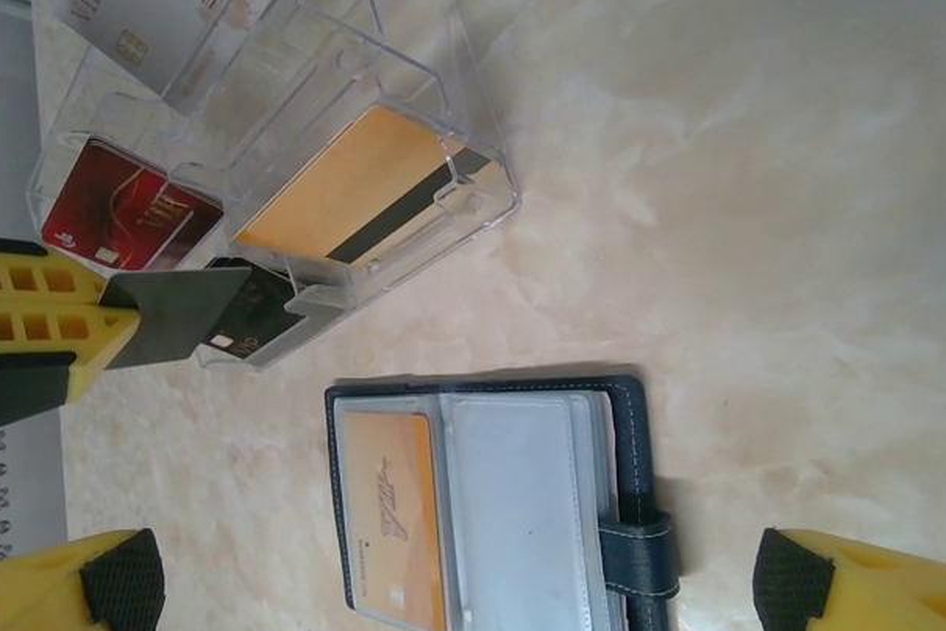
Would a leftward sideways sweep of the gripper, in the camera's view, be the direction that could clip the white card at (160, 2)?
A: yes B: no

A

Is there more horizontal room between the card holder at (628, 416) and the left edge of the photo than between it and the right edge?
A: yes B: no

A

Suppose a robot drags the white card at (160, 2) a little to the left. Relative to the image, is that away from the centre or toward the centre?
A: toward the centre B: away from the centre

B

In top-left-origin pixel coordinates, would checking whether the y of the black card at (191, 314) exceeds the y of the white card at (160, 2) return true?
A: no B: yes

B

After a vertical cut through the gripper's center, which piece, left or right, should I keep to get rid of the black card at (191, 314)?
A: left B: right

B

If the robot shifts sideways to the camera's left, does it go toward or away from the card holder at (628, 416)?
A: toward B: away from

B

